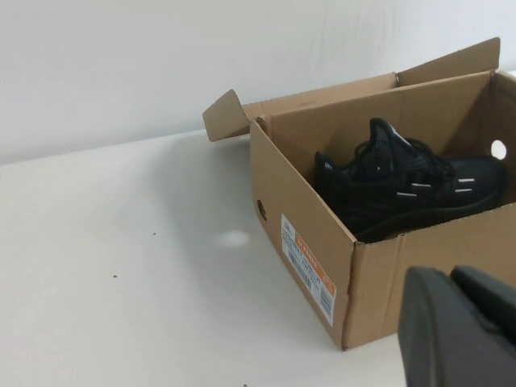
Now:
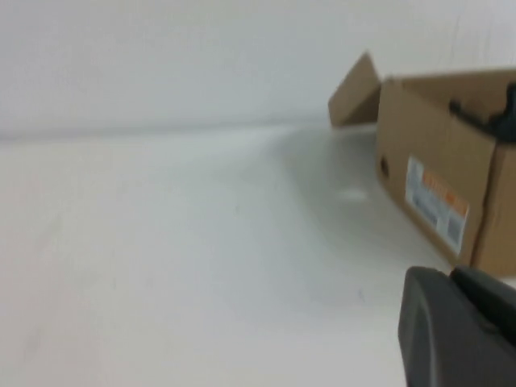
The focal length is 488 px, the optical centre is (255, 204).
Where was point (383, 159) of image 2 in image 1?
[259, 201]
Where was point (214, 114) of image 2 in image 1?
[80, 134]
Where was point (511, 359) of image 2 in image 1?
on the gripper
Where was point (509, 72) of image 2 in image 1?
[371, 102]
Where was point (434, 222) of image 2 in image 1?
[308, 284]
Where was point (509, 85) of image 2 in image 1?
[372, 119]
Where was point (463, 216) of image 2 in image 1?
[332, 294]
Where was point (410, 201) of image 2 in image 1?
[286, 254]
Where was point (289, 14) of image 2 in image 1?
[147, 26]
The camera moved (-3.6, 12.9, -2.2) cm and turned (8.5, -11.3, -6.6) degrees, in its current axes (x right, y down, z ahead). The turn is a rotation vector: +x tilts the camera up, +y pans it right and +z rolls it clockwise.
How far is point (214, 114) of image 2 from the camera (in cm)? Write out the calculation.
Match in image 1: (80, 134)
Lens distortion: small
Corrected for the turn = (80, 134) rotated by (-8.5, 11.3, 6.6) degrees = (189, 195)
Disparity in y = 195 - 114 = 81 px
Pixels from centre = 195 - 204 = -9 px
Depth = (focal length * move down - pixels from centre * move ahead) / disparity = (488 * 12.9 - (-9) * (-2.2)) / 81 = (6295.2 - 19.8) / 81 = 6275.4 / 81 = 77.5 cm
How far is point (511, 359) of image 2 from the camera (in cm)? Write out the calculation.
Match in image 1: it moves with the camera, so can't triangulate
Estimated depth ≈ 7.4 cm
